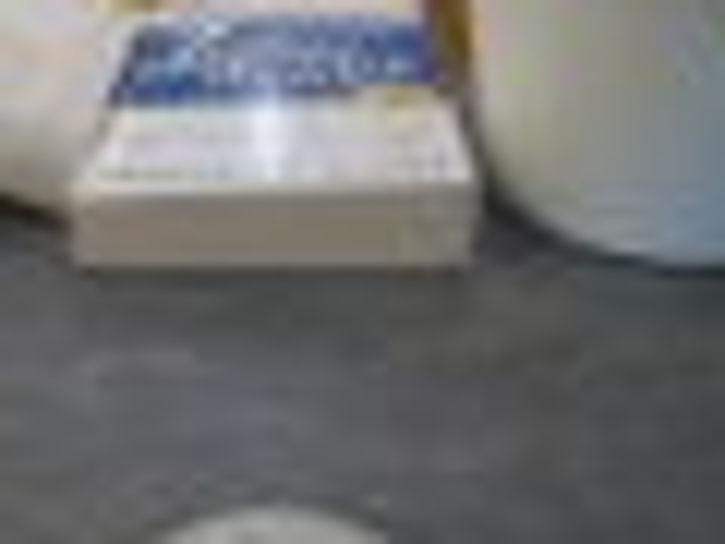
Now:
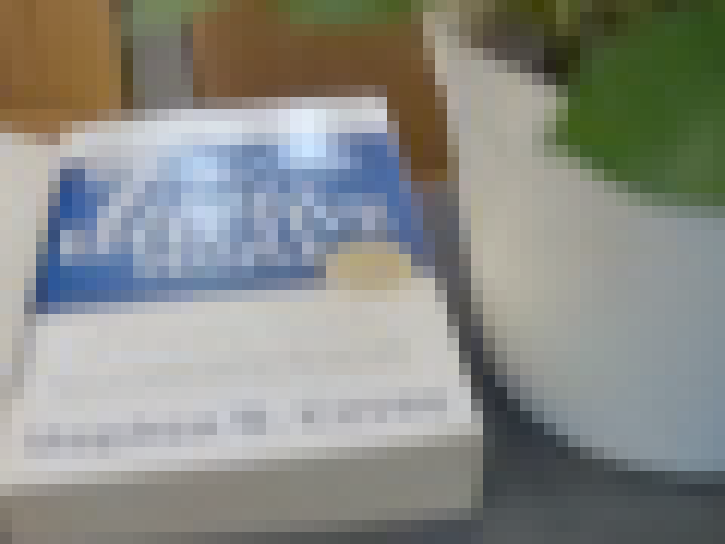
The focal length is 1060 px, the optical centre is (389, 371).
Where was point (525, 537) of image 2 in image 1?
[507, 287]
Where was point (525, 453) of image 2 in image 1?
[516, 238]
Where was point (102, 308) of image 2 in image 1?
[170, 105]
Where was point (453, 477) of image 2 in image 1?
[450, 232]
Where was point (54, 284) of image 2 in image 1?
[131, 90]
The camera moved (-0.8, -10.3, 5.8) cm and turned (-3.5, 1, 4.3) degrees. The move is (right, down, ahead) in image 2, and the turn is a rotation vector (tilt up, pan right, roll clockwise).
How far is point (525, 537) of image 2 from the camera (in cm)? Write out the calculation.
Match in image 1: (507, 287)
Lens distortion: small
Corrected for the turn = (507, 287) rotated by (3.5, -1, -4.3) degrees = (480, 214)
Parallax in y = 214 - 537 = -323 px
Pixels from centre = 214 - 371 = -157 px
Depth = (focal length * move down - pixels from centre * move ahead) / parallax = (1060 * (-10.3) - (-157) * 5.8) / (-323) = (-10918 - (-910.6)) / (-323) = -10007.4 / (-323) = 31.0 cm
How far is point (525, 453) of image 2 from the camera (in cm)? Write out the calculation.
Match in image 1: (516, 238)
Lens distortion: small
Corrected for the turn = (516, 238) rotated by (3.5, -1, -4.3) degrees = (486, 163)
Parallax in y = 163 - 453 = -290 px
Pixels from centre = 163 - 371 = -208 px
Depth = (focal length * move down - pixels from centre * move ahead) / parallax = (1060 * (-10.3) - (-208) * 5.8) / (-290) = (-10918 - (-1206.4)) / (-290) = -9711.6 / (-290) = 33.5 cm
